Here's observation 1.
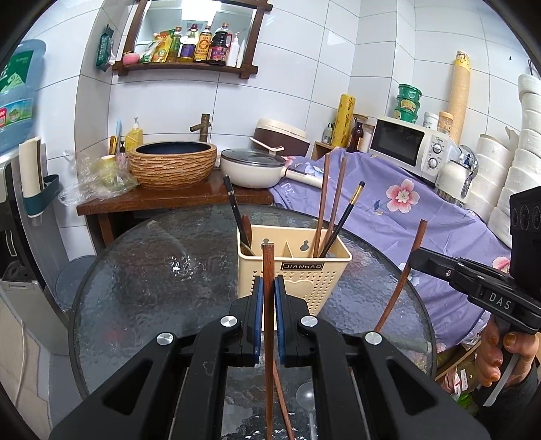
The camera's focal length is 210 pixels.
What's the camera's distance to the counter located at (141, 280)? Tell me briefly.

Roughly 13.4 inches.

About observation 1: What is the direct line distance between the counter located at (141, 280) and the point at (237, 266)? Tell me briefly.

Just about 8.0 inches.

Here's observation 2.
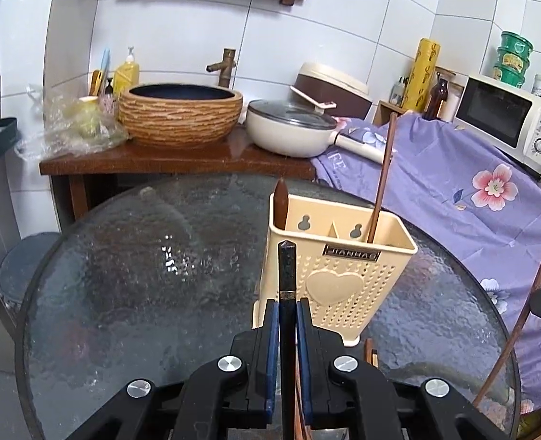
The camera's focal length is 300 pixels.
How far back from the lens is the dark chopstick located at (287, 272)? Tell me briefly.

Estimated at 4.8 inches.

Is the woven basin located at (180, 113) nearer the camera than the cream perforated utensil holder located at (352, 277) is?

no

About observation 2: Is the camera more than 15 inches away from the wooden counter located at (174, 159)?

yes

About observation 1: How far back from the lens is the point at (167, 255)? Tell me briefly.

The camera is 16.6 inches from the point at (167, 255).

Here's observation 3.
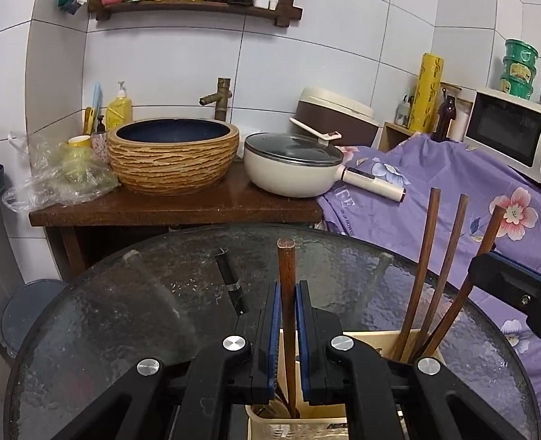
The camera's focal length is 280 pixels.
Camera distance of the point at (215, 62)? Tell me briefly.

The camera is 34.6 inches from the point at (215, 62).

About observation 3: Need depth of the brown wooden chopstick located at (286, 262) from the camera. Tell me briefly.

The depth is 4.6 inches.

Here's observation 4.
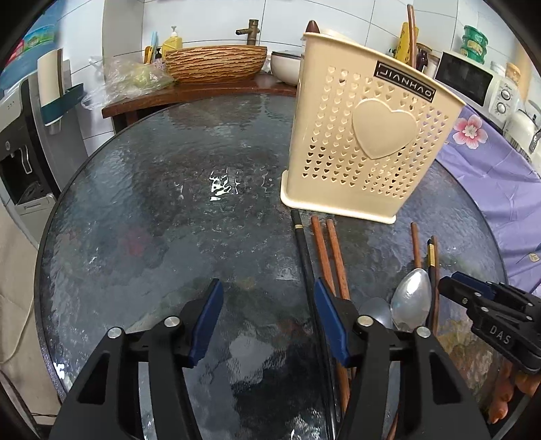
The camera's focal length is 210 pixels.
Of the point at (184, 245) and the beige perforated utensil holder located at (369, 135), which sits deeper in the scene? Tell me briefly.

My answer is the point at (184, 245).

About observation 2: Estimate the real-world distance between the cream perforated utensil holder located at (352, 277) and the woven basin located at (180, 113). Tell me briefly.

Straight line: 24.1 inches.

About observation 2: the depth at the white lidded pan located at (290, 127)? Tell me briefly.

Somewhere near 30.7 inches.

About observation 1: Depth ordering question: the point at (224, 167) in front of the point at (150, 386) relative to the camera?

no

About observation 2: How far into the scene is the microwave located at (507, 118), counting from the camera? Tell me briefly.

28.7 inches, roughly.

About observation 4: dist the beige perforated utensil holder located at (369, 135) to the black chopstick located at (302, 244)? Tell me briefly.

Roughly 4.1 inches.

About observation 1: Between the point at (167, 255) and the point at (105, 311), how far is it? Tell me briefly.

It comes to 7.7 inches.

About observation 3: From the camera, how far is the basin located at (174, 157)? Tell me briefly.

It's 23.5 inches away.

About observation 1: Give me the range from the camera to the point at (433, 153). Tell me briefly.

Roughly 26.5 inches.

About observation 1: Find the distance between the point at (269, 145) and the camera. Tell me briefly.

That's 37.8 inches.

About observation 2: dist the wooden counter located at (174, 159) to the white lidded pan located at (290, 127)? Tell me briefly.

Roughly 12.5 inches.

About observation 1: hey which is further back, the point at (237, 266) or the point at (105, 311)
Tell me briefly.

Probably the point at (237, 266).

